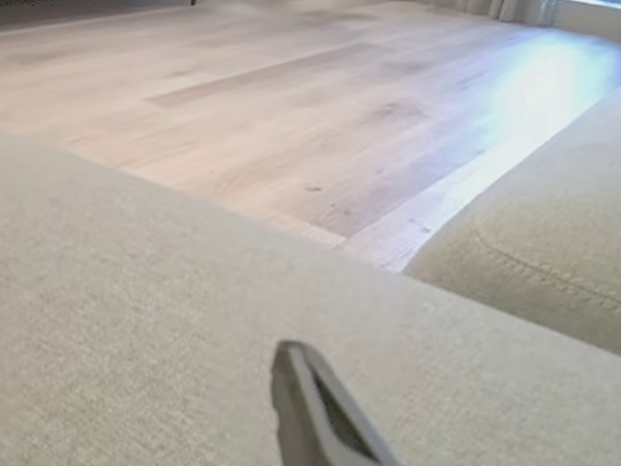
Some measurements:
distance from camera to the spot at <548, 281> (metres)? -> 0.48 metres
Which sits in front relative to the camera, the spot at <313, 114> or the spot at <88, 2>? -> the spot at <313, 114>
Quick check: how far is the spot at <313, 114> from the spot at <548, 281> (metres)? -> 1.47 metres
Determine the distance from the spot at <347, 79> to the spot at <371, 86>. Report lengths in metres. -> 0.10 metres
